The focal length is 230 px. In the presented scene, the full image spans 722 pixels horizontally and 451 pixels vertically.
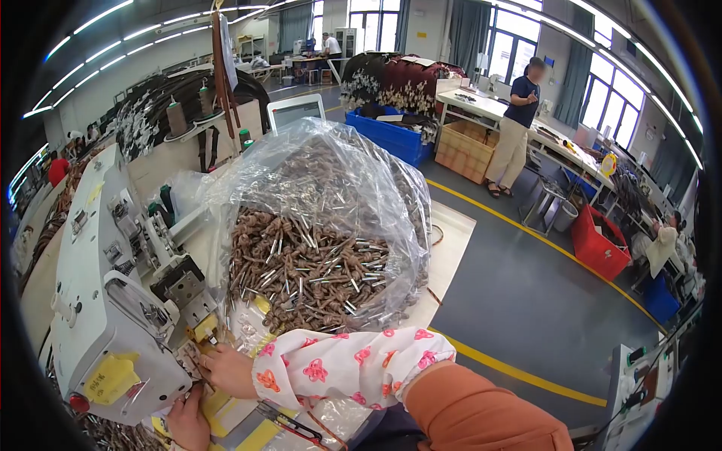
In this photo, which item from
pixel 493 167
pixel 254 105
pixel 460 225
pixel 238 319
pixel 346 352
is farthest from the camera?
pixel 493 167

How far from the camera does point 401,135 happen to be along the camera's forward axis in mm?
2207

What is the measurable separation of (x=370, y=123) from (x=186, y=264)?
232.1 cm

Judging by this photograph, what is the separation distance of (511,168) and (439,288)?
2.376 m

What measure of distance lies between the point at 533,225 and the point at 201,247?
2.722 m

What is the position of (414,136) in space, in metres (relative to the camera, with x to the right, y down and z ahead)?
(0.515, -0.830, 2.107)

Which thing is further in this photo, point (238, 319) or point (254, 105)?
point (254, 105)

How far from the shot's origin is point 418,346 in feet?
0.778

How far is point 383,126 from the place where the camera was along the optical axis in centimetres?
218.5

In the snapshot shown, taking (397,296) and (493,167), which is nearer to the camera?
(397,296)

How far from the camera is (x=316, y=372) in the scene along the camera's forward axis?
0.231 meters

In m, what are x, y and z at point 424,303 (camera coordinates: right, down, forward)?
(0.110, 0.145, 0.379)

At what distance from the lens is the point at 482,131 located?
2.867 m

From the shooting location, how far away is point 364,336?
287 mm

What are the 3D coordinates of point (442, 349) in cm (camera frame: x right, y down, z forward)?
(9.9, 15.7, 24.0)

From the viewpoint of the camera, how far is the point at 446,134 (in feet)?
7.787

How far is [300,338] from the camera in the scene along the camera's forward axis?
0.265 metres

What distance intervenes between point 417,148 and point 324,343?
88.06 inches

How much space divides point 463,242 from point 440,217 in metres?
0.083

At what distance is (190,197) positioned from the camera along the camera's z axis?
19.37 inches

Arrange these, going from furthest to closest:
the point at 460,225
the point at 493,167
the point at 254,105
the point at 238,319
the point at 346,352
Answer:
the point at 493,167
the point at 254,105
the point at 460,225
the point at 238,319
the point at 346,352

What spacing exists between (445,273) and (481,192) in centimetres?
239.7
